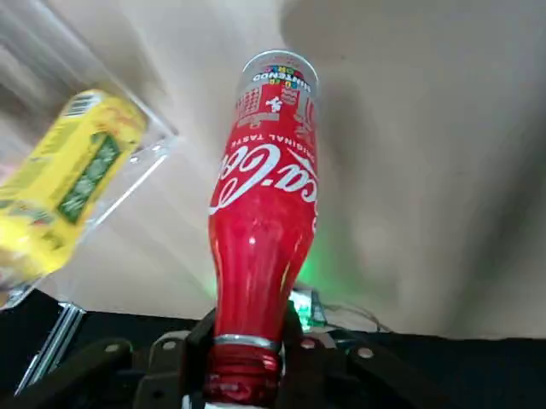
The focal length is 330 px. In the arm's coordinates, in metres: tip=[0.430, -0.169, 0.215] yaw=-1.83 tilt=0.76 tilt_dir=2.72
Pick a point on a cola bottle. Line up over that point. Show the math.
Cola bottle: pixel (264, 214)
Where the gripper would land: (303, 78)
Offset right in the image ≈ 0.000 m
Offset up in the image ≈ 0.046 m (as if seen from straight overhead; perspective puts the point's pixel below the landing spot)
Image right, in the arm's axes = (cos(yaw), sin(yaw)) = (cos(-1.83), sin(-1.83)) = (-0.256, -0.967)
Image up, in the arm's axes = (-sin(yaw), cos(yaw)) = (0.967, -0.256)
Move = offset right × image right + offset up × image up = 0.000 × (-0.256, -0.967) + 0.046 × (0.967, -0.256) = (0.044, -0.012) m
Target = tip + move = (0.430, -0.169) + (0.044, -0.012) = (0.474, -0.181) m
Distance to move = √(0.044² + (-0.012)²) = 0.046 m
Lined up to begin with (within 0.02 m)? 0.046 ≥ 0.02, so no
